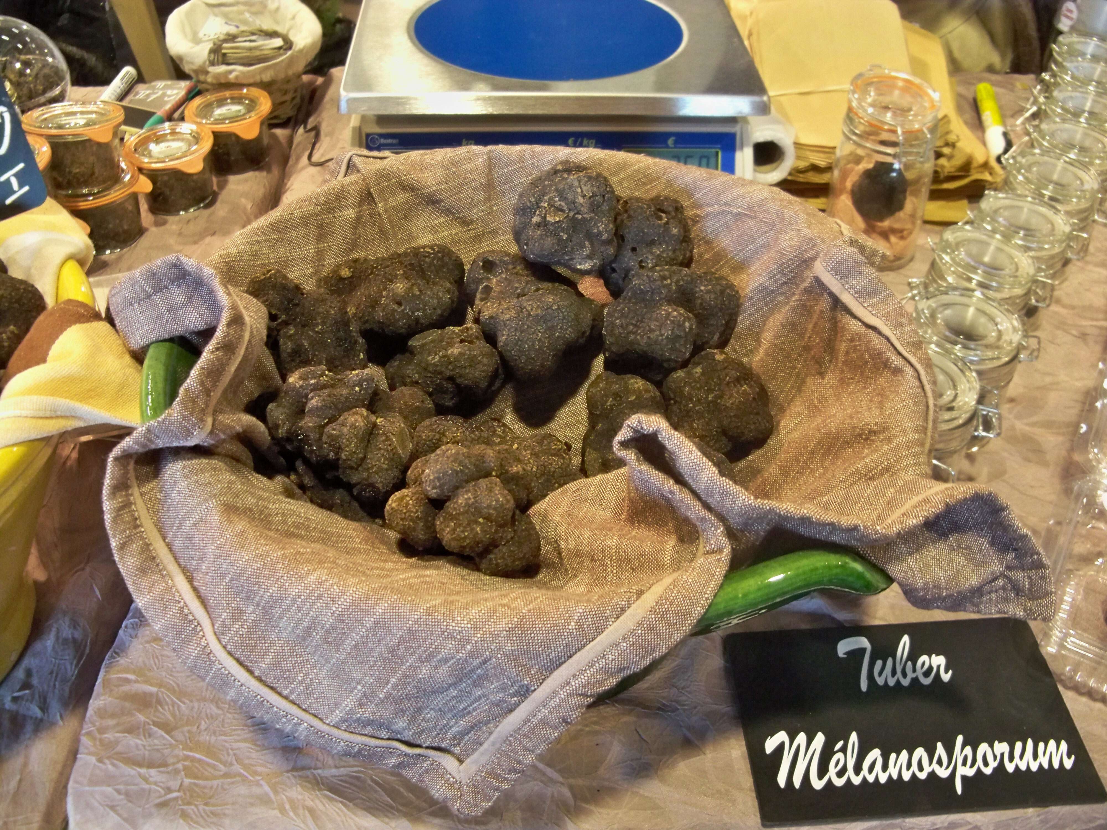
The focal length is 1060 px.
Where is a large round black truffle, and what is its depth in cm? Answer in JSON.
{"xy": [399, 289], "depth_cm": 51.5}
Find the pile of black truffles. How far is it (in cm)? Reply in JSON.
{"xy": [499, 343], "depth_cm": 51.2}
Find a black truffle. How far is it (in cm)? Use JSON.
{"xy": [482, 496], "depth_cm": 42.7}
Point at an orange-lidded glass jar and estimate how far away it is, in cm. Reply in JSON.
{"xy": [885, 161], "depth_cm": 72.6}
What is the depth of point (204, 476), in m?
0.411
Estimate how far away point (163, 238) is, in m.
0.776
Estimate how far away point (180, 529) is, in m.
0.406
